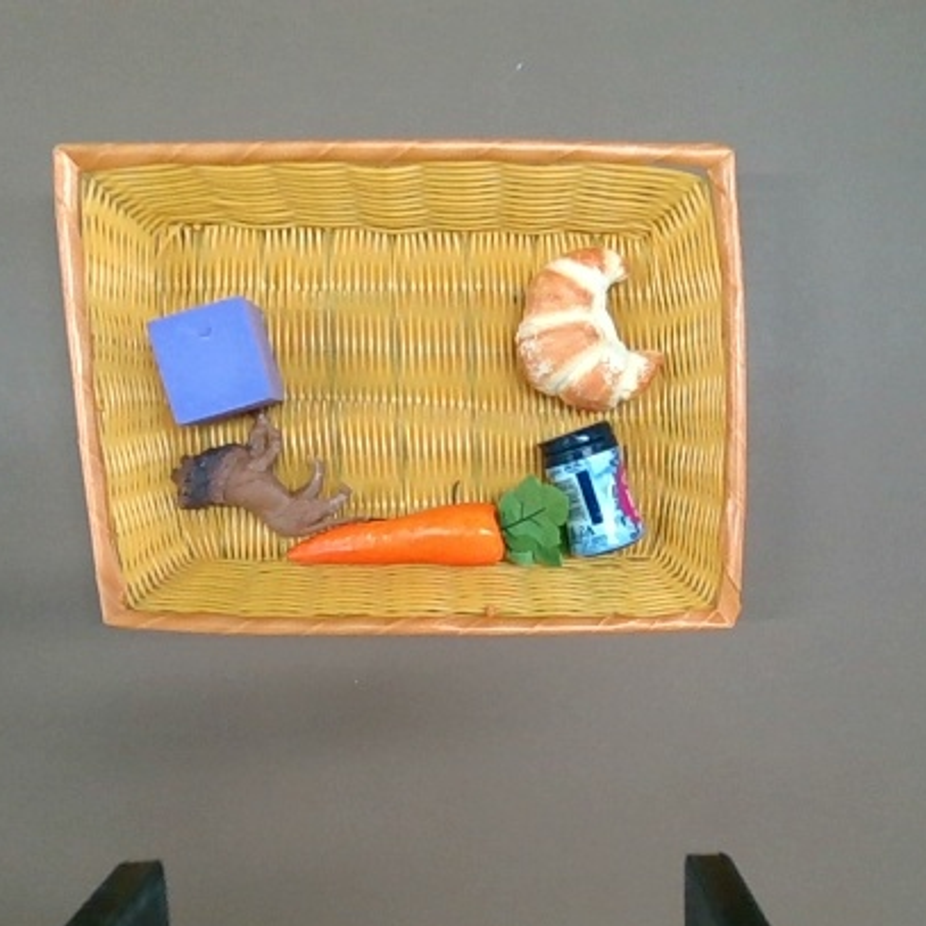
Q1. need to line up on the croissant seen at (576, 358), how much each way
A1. 6.8 cm to the right, then 13.2 cm up

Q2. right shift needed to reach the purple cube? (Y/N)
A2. N

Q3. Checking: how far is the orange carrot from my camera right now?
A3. 55.6 cm

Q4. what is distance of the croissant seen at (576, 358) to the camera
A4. 53.3 cm

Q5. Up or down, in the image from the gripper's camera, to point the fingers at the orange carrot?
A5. up

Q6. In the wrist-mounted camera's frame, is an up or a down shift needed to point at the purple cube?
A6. up

